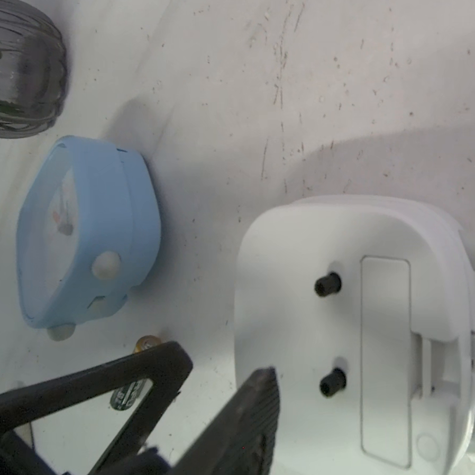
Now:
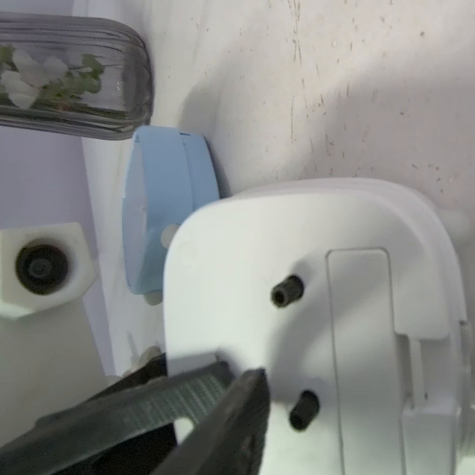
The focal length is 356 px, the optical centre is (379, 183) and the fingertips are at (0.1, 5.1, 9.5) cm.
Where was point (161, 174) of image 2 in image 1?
[96, 190]
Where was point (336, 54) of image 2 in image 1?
[322, 110]
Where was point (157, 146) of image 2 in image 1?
[90, 158]
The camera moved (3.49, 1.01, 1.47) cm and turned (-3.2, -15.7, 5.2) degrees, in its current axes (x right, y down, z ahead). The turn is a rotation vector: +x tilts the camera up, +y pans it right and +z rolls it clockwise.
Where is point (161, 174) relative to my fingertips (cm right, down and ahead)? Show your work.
Same point in image 1: (96, 190)
Lens distortion: small
Without the rotation = (96, 190) rotated by (3.2, 15.7, -5.2) degrees = (230, 188)
Disparity in x = 230 - 161 = 69 px
Pixels from centre = 230 - 379 = -149 px
Depth = (focal length × move right - pixels from centre × move ahead) / disparity = (356 × 3.49 - (-149) × 1.47) / 69 = (1242.44 - (-219.03)) / 69 = 1461.47 / 69 = 21.2 cm
Right of the camera = (x - centre x) × depth / focal length = (161 - 379) × 21.2 / 356 = -13.0 cm
Down from the camera = (y - centre y) × depth / focal length = (174 - 183) × 21.2 / 356 = -0.5 cm
Offset = (right, down, depth) - fingertips = (-13.0, -0.5, 21.2) - (0.1, 5.1, 9.5) = (-13.1, -5.6, 11.7) cm
Would closing now pinch that exact spot? no
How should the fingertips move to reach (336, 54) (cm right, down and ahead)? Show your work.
Same point in image 1: (322, 110)
Lens distortion: small
Without the rotation = (322, 110) rotated by (3.2, 15.7, -5.2) degrees = (413, 91)
Disparity in x = 413 - 336 = 77 px
Pixels from centre = 413 - 379 = 34 px
Depth = (focal length × move right - pixels from centre × move ahead) / disparity = (356 × 3.49 - 34 × 1.47) / 77 = (1242.44 - 49.98) / 77 = 1192.46 / 77 = 15.5 cm
Right of the camera ≈ -1.9 cm
Down from the camera ≈ -5.2 cm
Offset = (right, down, depth) - fingertips = (-1.9, -5.2, 15.5) - (0.1, 5.1, 9.5) = (-2.0, -10.3, 6.0) cm
Would closing now pinch that exact spot? no
